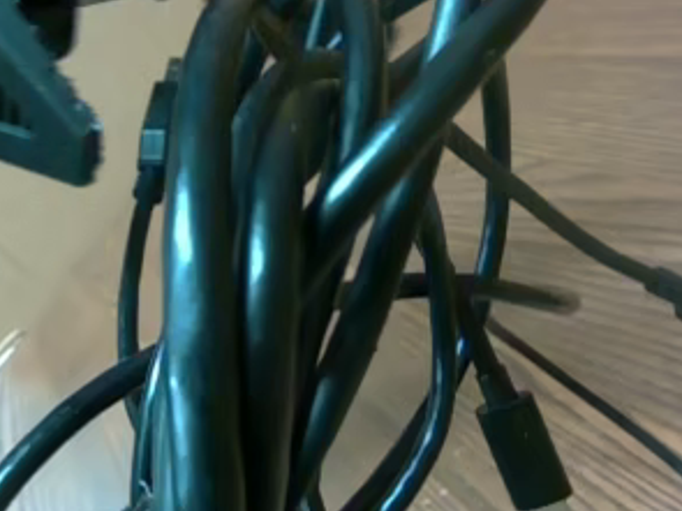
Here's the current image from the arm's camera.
- Determine whether the point at (546,24) or the point at (463,255) is closer to the camera.
- Should be the point at (463,255).
- From the point at (546,24), how far is the point at (463,223)? [inches]
- roughly 7.7 inches
- How far is the point at (463,223) from where the picture was taken? [inches]
- That's 20.4 inches.
- Do you think the point at (639,109) or the point at (528,75) is closer to the camera?
- The point at (639,109), it seems.
